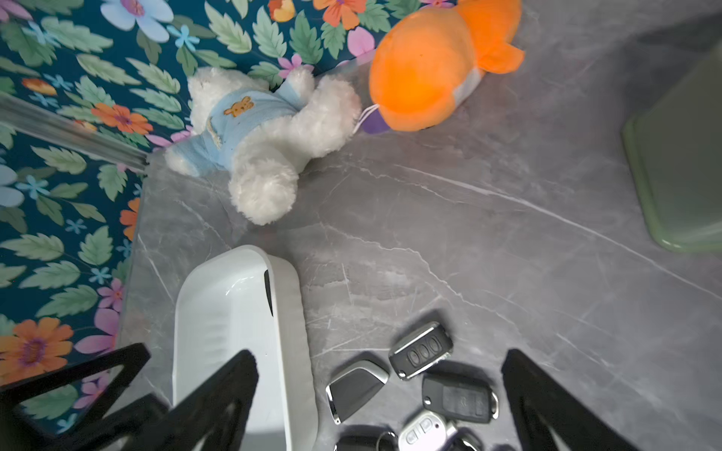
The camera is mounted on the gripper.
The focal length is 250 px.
best vertical move in the frame to get closer to the white plush bear: up
If the robot picked up the white plush bear, it would carry it to the car key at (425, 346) by moving it to the right in the frame.
Vertical direction of the car key from the white plush bear in the frame: down
